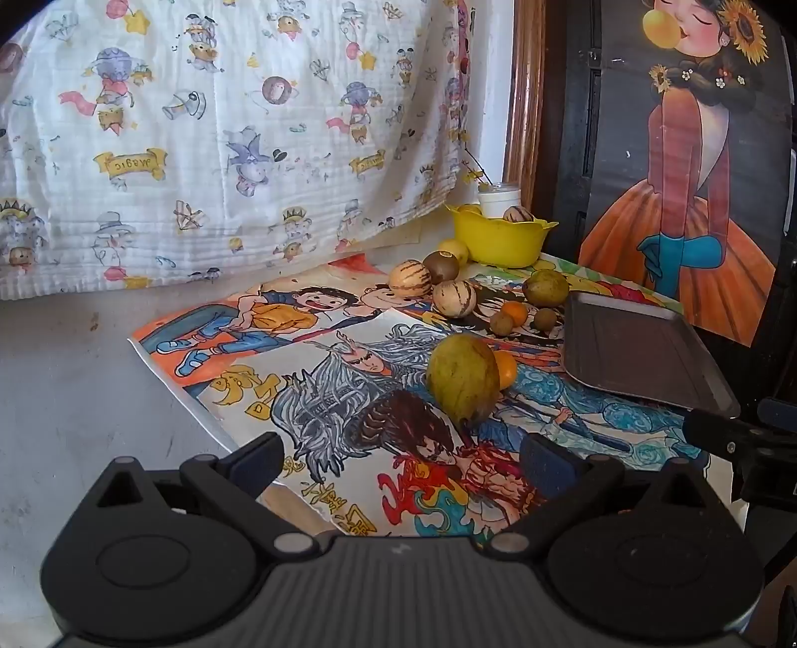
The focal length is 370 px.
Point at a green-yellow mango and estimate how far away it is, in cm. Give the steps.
Location: (464, 380)
Endpoints: (438, 344), (491, 411)
Size in pixels = sqrt((491 - 438)^2 + (411 - 344)^2) = 85 px
Real size: about 6.0 cm
Depth = focal length * real size / size in pixels = 370 * 6.0 / 85 = 26.1 cm
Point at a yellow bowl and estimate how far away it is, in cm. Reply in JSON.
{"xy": [501, 238], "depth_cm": 60.7}
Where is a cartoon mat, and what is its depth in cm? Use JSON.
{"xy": [319, 399], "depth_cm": 24.9}
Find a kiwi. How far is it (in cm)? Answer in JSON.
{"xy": [441, 265], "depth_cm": 51.7}
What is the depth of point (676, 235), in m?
0.737
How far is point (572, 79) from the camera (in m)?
0.730
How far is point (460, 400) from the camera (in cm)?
23.6
